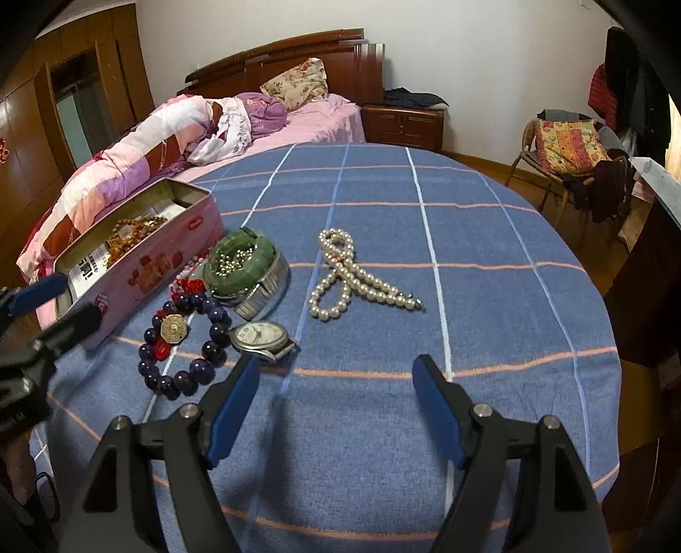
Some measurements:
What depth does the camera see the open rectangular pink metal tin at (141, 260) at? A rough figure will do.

19 centimetres

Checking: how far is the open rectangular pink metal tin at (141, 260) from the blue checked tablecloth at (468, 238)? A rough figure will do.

29 centimetres

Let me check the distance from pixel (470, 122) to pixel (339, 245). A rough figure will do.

201 centimetres

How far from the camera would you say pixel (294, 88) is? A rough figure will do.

131 centimetres

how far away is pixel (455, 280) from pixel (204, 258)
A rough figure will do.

22 centimetres

